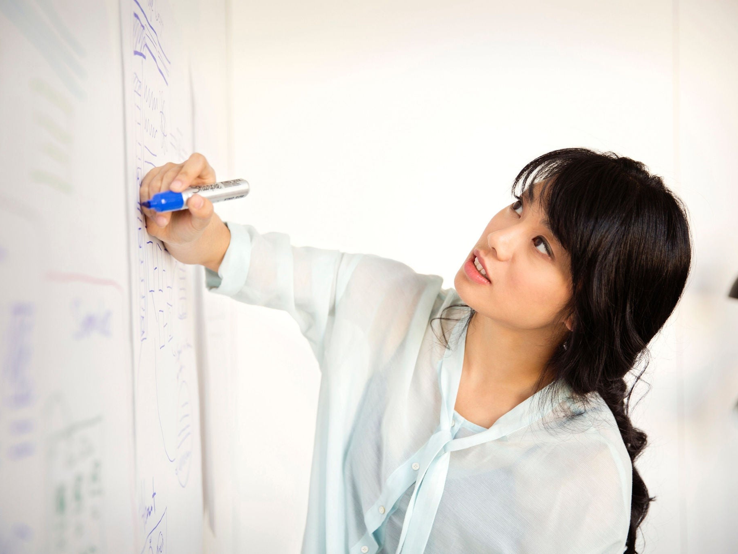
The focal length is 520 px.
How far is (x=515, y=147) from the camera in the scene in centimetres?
178

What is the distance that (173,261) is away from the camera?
0.73 metres

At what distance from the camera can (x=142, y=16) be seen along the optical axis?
0.60m

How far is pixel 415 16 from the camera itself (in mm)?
1677

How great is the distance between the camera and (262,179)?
5.42 ft

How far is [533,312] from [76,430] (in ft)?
2.13

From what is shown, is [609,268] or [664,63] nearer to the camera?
[609,268]

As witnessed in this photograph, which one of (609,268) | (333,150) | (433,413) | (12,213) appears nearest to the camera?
(12,213)

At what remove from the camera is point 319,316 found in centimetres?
92

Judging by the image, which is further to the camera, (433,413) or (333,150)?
(333,150)

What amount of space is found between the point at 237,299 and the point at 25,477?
1.67 ft

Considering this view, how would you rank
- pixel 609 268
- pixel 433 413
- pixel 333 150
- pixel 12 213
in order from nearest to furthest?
pixel 12 213
pixel 609 268
pixel 433 413
pixel 333 150

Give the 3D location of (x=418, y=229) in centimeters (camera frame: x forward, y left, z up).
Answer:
(176, -17, 16)

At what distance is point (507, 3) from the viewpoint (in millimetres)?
1727

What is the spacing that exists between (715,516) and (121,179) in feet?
7.52

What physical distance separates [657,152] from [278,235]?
1550 millimetres

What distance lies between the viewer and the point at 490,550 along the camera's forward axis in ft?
2.81

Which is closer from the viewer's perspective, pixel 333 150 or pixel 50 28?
pixel 50 28

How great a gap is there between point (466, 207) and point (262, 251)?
3.64ft

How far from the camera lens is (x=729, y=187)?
6.02ft

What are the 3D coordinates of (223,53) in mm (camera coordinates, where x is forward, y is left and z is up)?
(1451, 412, 632)

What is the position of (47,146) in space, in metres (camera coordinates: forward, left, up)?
(0.36, 0.22, 0.09)

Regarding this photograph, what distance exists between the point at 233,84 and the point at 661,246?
1.31 m
